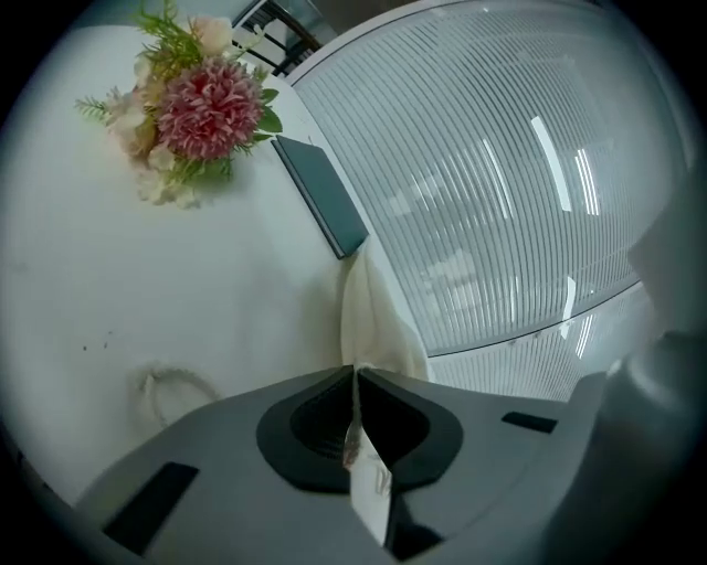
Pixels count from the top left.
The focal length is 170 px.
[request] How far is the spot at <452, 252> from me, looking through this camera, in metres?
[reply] Somewhere near 0.412 m.
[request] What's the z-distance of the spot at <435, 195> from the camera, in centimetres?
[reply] 36.9 cm or so.
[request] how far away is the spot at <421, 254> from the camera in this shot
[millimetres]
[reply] Looks like 445 mm.
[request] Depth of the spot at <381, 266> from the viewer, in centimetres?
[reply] That's 40.6 cm.
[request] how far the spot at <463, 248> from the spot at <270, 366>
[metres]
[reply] My estimate is 0.492 m.
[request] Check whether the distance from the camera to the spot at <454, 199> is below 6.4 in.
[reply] No.
